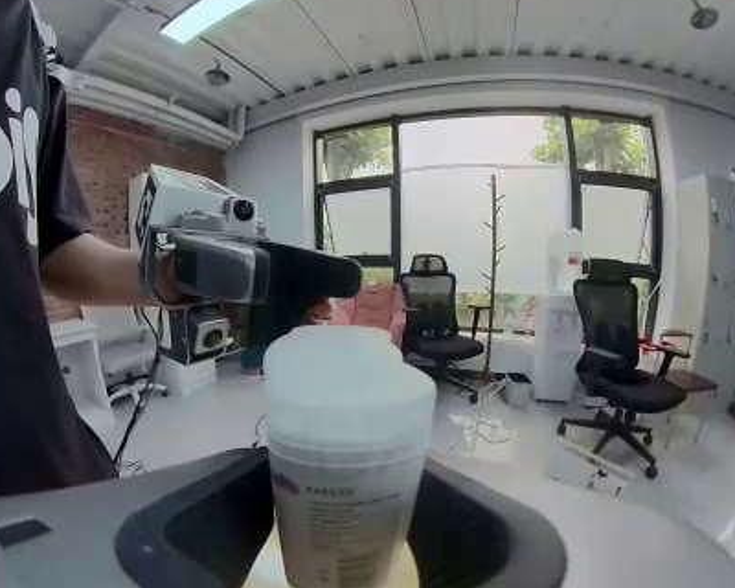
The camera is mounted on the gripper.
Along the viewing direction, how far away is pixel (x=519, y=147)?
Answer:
243.3 centimetres
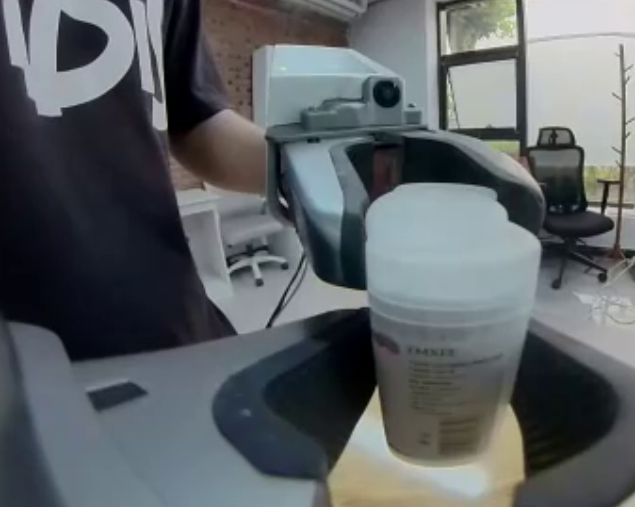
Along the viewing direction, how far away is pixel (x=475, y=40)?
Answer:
204.8 centimetres
